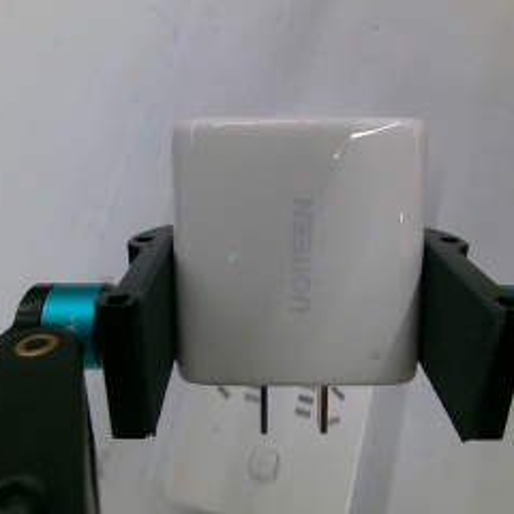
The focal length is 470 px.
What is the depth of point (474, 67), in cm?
31.8
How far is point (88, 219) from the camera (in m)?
0.290
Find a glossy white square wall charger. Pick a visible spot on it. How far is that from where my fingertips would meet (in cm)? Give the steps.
Where the fingertips would meet: at (290, 288), depth ≈ 11.4 cm
Glossy white square wall charger: at (298, 189), depth ≈ 8.6 cm
Forward = object depth - fingertip depth = 8.6 - 11.4 = -2.8 cm
Right of the fingertips ≈ -0.1 cm
Down from the fingertips ≈ -2.0 cm
Straight-line distance = √(forward² + right² + down²) = √((-2.8)² + (-0.1)² + (-2.0)²) = 3.4 cm
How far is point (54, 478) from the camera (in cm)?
4.8
